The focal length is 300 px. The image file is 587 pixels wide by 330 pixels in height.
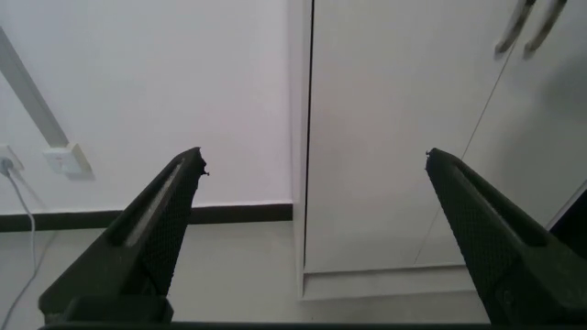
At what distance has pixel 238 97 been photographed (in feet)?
1.938

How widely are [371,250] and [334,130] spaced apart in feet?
0.930

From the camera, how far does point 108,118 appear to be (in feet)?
1.953

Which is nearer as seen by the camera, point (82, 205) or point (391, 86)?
point (391, 86)

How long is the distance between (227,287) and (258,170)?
272 mm

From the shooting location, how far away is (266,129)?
635 millimetres

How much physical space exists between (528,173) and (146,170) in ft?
2.381

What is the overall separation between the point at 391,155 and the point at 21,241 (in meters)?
0.878

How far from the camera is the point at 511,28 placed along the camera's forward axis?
0.319 meters

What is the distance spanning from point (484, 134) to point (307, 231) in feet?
0.968

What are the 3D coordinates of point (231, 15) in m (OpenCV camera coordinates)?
(-0.103, -0.258, 0.511)

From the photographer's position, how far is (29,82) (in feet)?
1.773

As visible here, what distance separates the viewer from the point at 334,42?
31.3 cm

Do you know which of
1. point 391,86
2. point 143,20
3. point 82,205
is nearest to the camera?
point 391,86

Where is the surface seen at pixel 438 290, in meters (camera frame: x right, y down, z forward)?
(0.334, 0.282, 0.670)

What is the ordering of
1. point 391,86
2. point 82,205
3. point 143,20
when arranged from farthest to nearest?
point 82,205 → point 143,20 → point 391,86

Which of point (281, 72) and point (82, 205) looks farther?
point (82, 205)

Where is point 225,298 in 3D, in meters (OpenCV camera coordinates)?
(-0.144, 0.287, 0.644)

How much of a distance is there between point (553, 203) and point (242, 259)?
24.44 inches

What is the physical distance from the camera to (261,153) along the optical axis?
0.671 metres

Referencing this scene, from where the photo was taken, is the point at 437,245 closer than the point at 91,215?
Yes

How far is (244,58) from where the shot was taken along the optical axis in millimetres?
549

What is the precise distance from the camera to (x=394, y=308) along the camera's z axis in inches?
25.07
